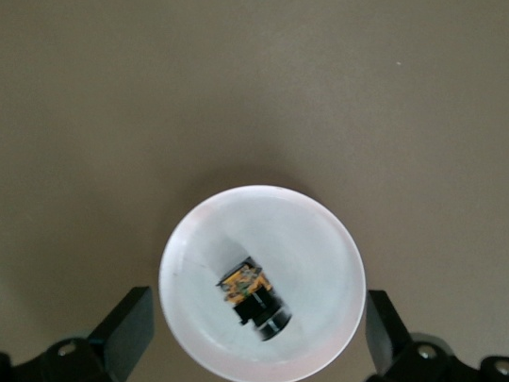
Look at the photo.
Q1. sideways move needed to align with the plate at (x=312, y=254)? (in cm)
A1. right 4

Q2. Tool tip moves 7.6 centimetres along its heading. Still short of the plate at (x=312, y=254) afterwards? Answer yes or no.
A2. yes

Q3. Lateral offset direction of the switch at (x=254, y=297) relative to the TCP: left or right?
A3. left

